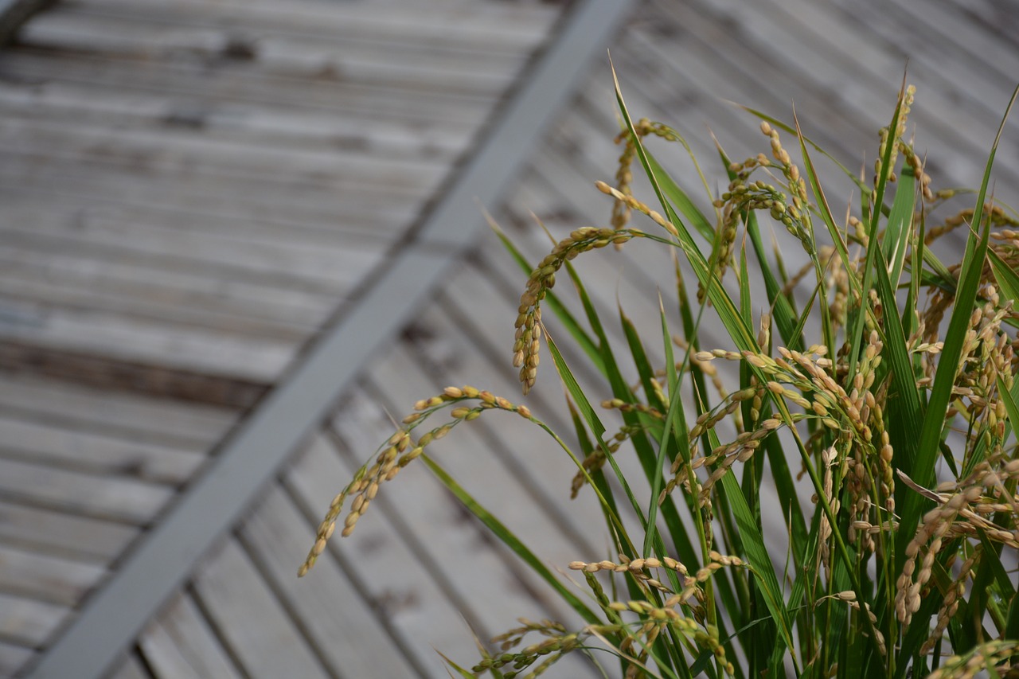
1. Distance of the spot at pixel (579, 152) from the lens? A rough figure will do.
206 cm
2. Distance of the wooden plank at (269, 54) from the lens? A rough figure will do.
232 cm
3. Distance of the spot at pixel (4, 570) from the lens? A rough figure will do.
162 cm
4. Distance of the spot at pixel (717, 63) from the lens? A rough figure will do.
219 cm
5. Distance of the spot at pixel (253, 353) from the lens? A rough figure will do.
183 cm
